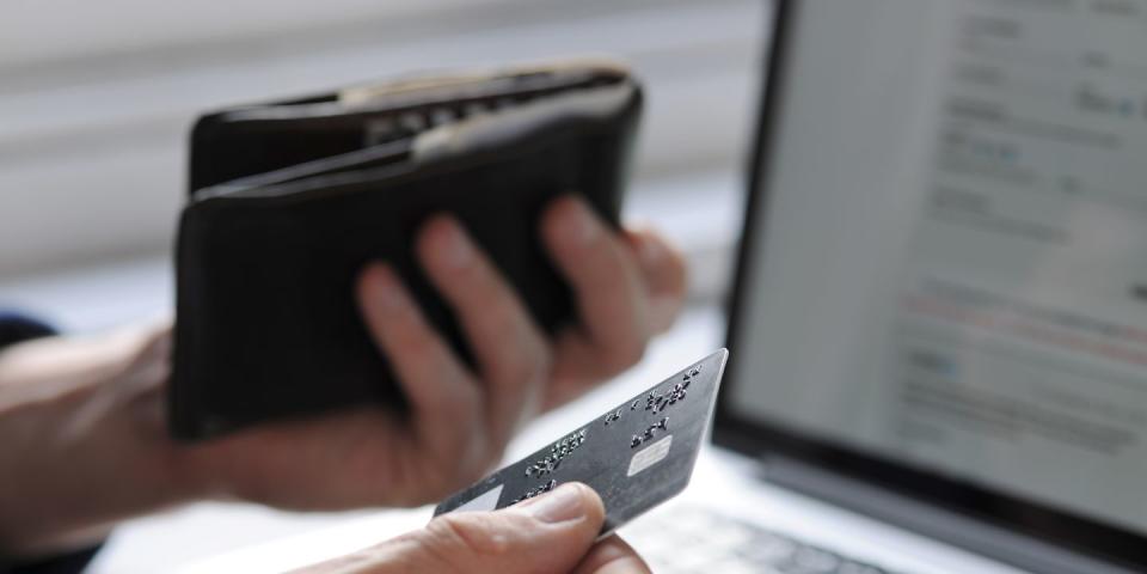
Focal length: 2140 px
- How long is the credit card at (615, 452) in reality? (in centimeters) Leave out the unit.
= 6.9
